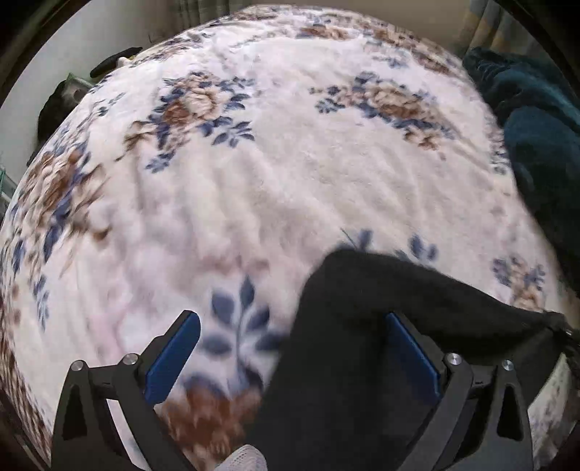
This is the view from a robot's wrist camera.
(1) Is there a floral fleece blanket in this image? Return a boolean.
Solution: true
